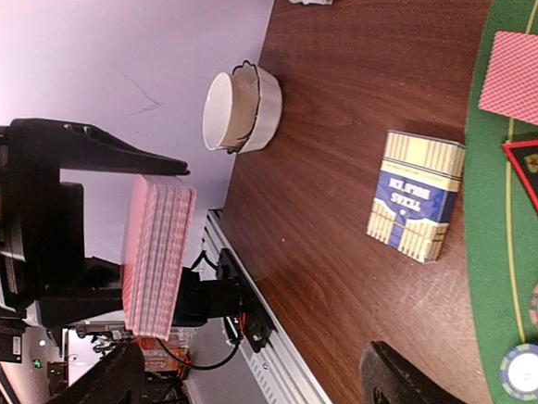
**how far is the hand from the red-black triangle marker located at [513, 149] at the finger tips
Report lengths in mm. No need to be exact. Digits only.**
195

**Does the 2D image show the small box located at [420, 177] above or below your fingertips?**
above

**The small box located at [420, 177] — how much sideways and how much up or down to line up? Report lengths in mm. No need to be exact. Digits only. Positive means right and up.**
127, 16

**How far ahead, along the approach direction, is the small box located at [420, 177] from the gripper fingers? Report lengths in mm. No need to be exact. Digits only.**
135

